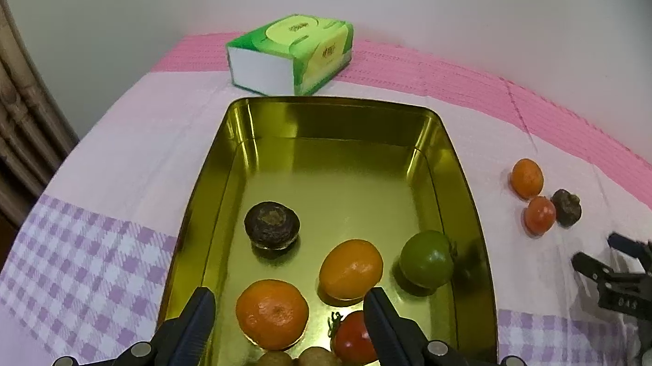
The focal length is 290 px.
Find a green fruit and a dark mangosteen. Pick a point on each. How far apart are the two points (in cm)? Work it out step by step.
Green fruit: pixel (426, 258), depth ~ 15.8 cm
Dark mangosteen: pixel (272, 224), depth ~ 18.4 cm
Difference in the image plane ~ 9.6 cm
Depth difference = 18.4 - 15.8 = 2.6 cm
Total distance = sqrt(difference in the image plane**2 + depth difference**2) = sqrt(9.6**2 + 2.6**2) = 9.9 cm
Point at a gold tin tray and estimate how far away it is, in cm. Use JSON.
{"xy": [338, 122], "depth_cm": 23.4}
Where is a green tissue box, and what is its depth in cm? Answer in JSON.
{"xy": [292, 52], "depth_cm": 24.4}
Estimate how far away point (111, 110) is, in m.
0.32
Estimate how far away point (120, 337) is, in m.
0.17
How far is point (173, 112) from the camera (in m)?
0.30
